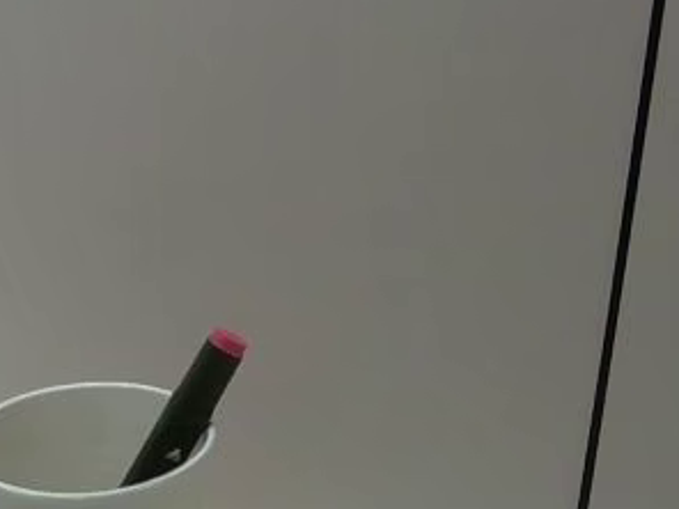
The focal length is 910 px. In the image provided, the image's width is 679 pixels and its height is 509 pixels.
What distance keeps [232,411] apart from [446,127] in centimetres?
16.0

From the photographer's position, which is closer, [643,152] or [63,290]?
[643,152]

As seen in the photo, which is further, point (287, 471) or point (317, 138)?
point (287, 471)

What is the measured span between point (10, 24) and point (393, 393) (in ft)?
0.751

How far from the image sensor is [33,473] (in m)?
0.336

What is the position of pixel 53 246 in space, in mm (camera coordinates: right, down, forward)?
(-131, -4, 404)

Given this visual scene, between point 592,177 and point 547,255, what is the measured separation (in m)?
0.035

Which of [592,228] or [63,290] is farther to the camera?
[63,290]

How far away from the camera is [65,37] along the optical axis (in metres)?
0.378

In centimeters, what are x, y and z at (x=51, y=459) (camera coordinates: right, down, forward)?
(-11.3, 8.0, 34.1)

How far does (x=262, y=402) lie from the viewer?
408mm

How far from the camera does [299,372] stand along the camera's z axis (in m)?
0.401

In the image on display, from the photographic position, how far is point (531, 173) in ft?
1.192

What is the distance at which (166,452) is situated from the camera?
31.5cm

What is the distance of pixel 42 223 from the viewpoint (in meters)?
0.402

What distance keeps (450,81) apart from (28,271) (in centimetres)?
20.7

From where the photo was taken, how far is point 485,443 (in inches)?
15.58

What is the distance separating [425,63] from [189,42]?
96 millimetres

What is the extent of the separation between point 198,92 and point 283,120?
0.038 m

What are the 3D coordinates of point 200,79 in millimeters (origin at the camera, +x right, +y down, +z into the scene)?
(-58, -72, 374)

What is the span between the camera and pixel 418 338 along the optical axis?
38.8 cm
